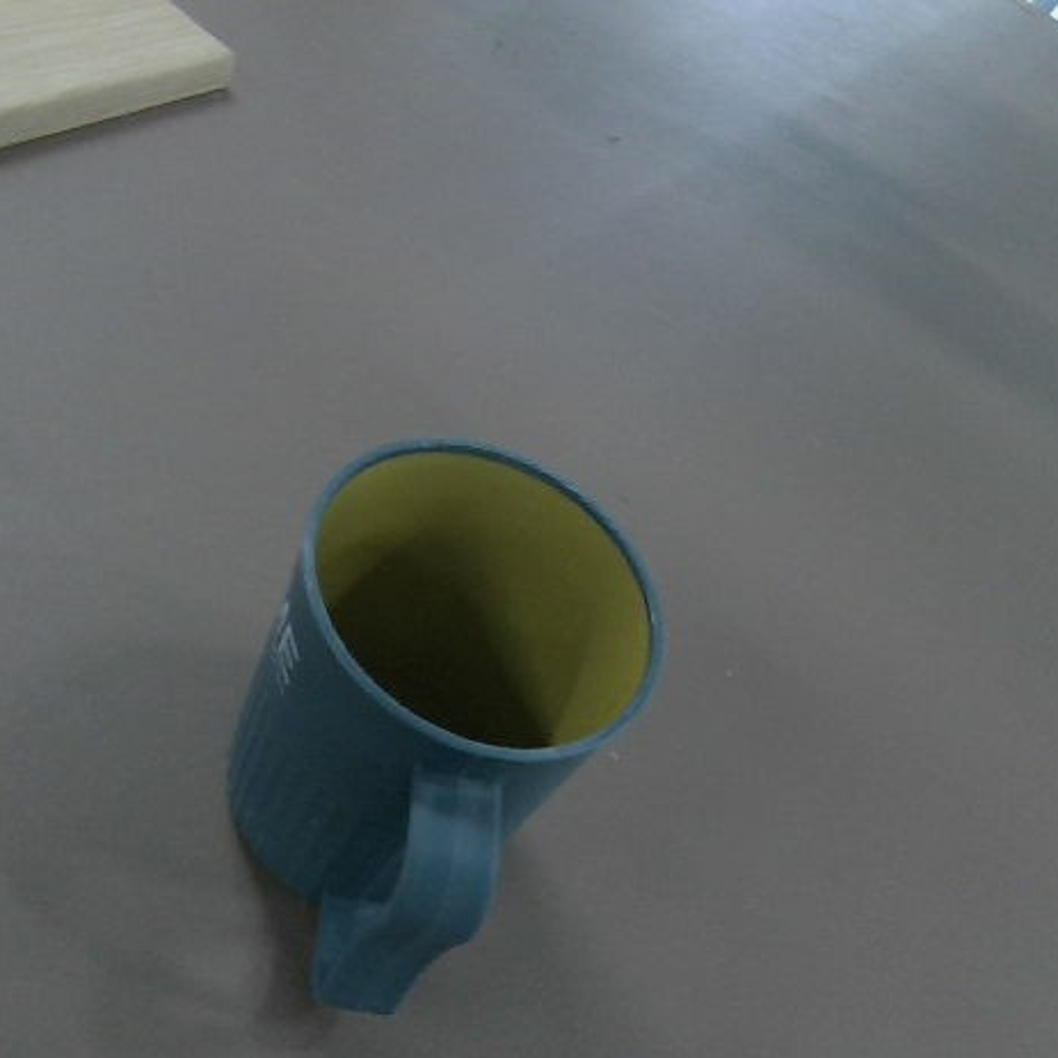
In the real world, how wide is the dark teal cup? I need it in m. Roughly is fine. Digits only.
0.06
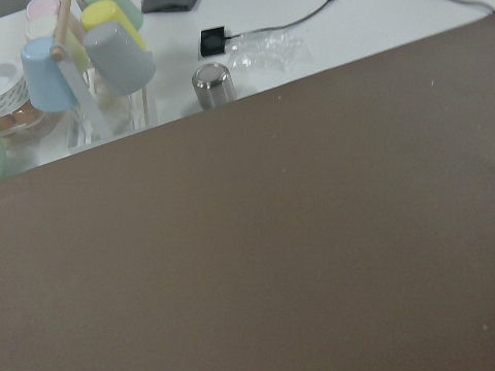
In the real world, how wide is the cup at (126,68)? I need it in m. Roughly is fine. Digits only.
0.06
